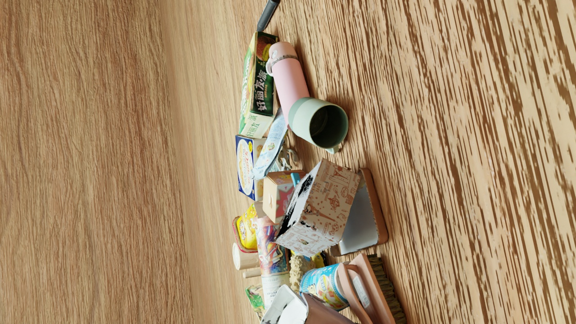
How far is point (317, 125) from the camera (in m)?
0.75
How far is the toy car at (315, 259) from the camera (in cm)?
92.5
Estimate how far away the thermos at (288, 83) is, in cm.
90.2
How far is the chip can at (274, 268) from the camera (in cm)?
98.9
